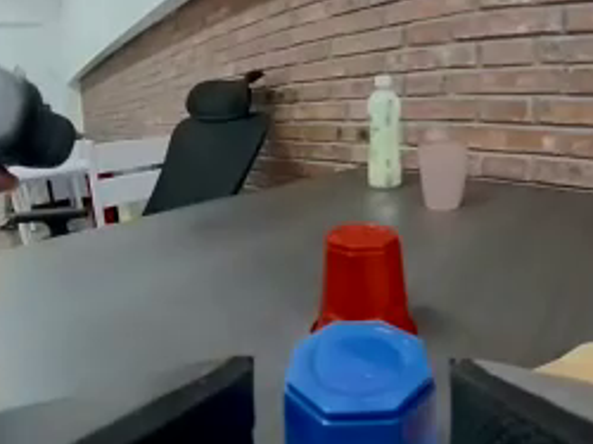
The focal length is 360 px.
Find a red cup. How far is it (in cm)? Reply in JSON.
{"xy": [366, 262], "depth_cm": 20.8}
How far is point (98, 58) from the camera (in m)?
2.344
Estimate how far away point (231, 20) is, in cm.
127.5
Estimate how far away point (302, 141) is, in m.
1.113
